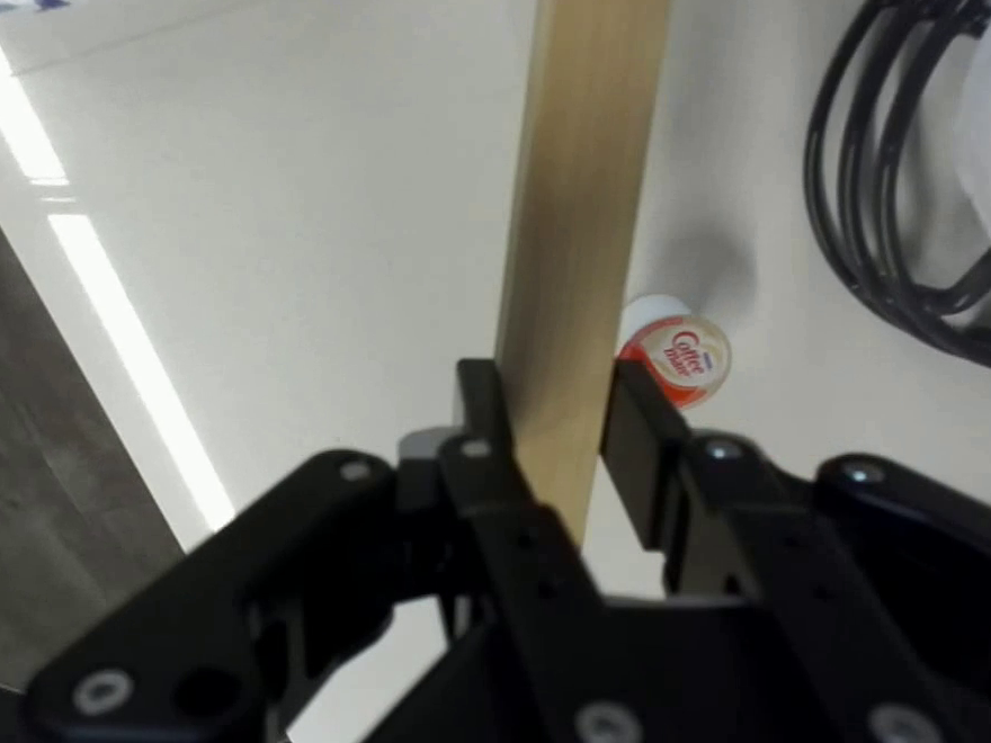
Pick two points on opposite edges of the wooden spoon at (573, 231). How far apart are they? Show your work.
Physical span ~ 2.3 cm
Edges: (511, 223), (632, 239)
Apparent span = sqrt((632 - 511)**2 + (239 - 223)**2) = 122 px
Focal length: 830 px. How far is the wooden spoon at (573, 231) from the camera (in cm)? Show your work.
Distance = focal length * physical span / apparent span = 830 * 2.3 / 122 = 15.6 cm
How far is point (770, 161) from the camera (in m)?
0.26
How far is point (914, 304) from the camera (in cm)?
25.4
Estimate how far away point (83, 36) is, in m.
0.24
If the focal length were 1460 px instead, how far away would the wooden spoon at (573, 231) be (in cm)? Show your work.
Distance = focal length * physical span / apparent span = 1460 * 2.3 / 122 = 27.5 cm
